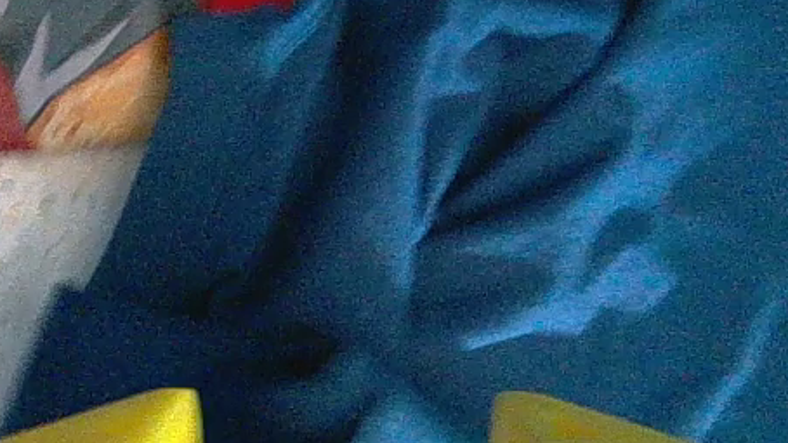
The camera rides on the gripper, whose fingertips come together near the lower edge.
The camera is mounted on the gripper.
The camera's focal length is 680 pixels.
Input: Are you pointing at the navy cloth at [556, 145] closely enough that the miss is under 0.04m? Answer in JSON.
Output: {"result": false}
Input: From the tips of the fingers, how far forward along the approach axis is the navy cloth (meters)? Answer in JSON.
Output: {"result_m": 0.128}
